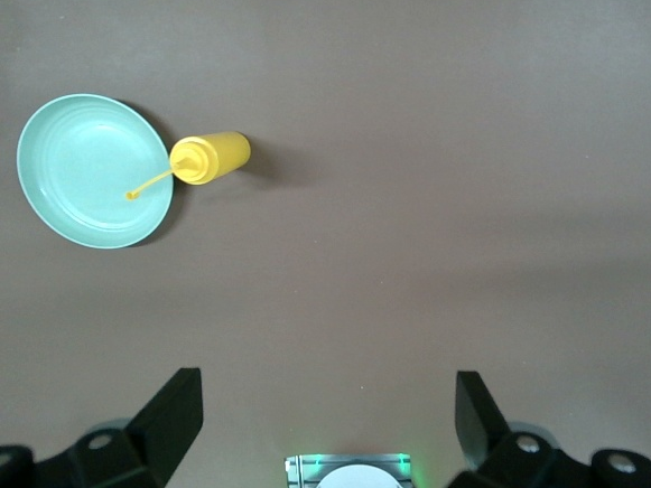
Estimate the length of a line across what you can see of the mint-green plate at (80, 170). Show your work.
True size ≈ 19.7 cm
Edges: (95, 95), (95, 247)
Apparent size = 247 − 95 = 152 px
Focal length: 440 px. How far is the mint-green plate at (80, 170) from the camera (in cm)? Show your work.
Distance = focal length × true size ÷ apparent size = 440 × 19.7 ÷ 152 = 57.0 cm
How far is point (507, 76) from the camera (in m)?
0.533
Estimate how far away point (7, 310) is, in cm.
62.6
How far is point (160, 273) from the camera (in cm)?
60.7
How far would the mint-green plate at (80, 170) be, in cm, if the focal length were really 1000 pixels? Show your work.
Distance = focal length × true size ÷ apparent size = 1000 × 19.7 ÷ 152 = 129.6 cm
